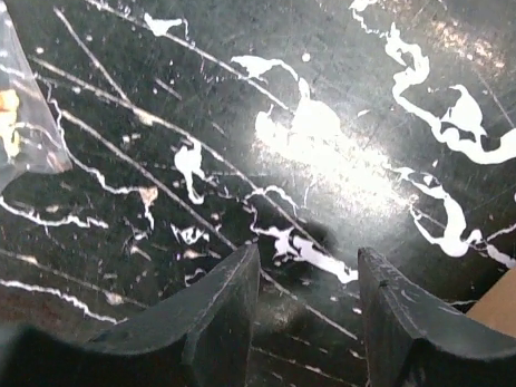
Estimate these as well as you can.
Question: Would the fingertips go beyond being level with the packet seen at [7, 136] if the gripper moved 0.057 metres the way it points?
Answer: Yes.

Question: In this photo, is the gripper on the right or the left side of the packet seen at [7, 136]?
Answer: Right.

